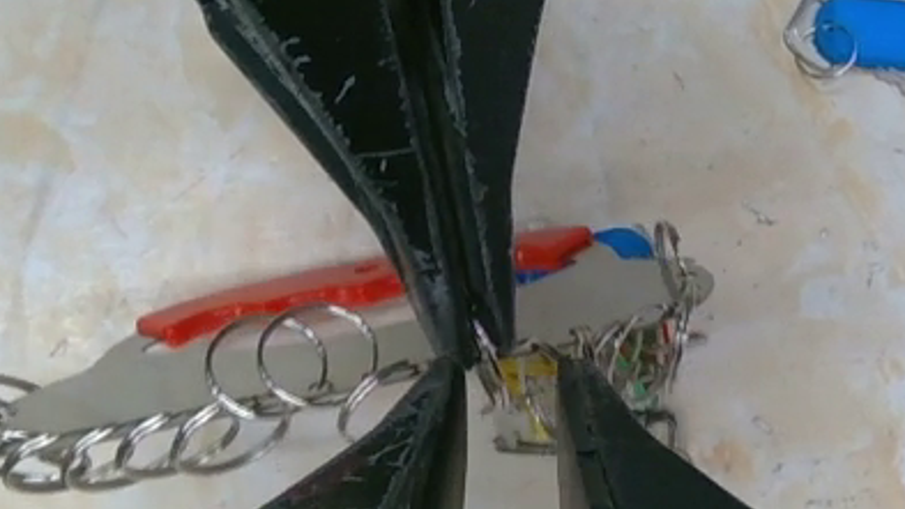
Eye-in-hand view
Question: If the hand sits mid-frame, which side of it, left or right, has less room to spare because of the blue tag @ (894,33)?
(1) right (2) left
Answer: (1)

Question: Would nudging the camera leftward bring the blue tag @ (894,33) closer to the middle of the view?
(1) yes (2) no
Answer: (2)

